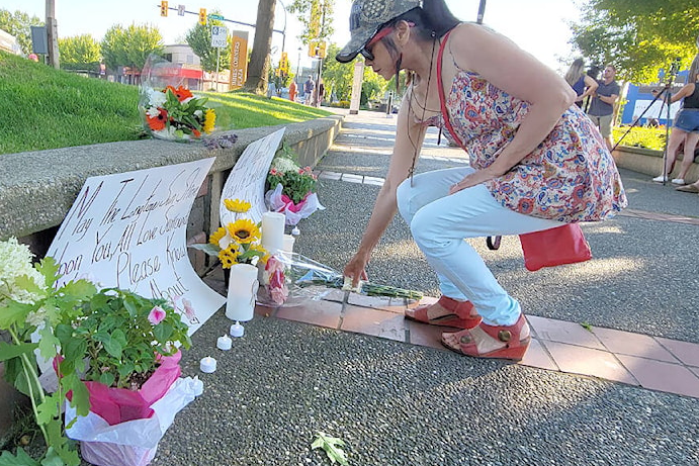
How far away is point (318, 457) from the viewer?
58.8 inches

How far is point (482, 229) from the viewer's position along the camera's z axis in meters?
1.94

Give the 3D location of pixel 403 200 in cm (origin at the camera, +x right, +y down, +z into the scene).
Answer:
(26, -16, 228)

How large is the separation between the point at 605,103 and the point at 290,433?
9.87m

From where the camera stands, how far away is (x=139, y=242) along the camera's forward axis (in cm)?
188

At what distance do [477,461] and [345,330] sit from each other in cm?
88

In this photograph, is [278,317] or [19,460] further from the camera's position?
[278,317]

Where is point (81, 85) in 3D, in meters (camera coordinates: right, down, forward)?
(-1.92, -1.07, 3.53)

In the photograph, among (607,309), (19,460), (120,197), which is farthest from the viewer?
(607,309)

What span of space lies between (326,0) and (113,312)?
29.5 metres

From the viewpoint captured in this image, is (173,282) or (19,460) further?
(173,282)

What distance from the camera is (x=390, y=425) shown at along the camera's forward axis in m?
1.66

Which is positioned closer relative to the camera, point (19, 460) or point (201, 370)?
point (19, 460)

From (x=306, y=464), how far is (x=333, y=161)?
6.62m

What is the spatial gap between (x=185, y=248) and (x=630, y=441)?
6.42 ft

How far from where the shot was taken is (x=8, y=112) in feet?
7.98

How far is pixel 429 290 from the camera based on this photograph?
2873mm

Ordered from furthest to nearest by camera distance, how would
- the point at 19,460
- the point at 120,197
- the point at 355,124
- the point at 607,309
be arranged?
the point at 355,124 > the point at 607,309 > the point at 120,197 > the point at 19,460

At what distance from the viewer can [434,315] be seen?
94.7 inches

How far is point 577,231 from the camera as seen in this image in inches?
77.8

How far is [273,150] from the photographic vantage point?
11.3 ft

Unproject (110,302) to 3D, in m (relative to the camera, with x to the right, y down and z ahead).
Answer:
(-0.58, 0.17, 1.23)

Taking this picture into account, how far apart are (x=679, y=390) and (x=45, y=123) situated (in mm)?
3175
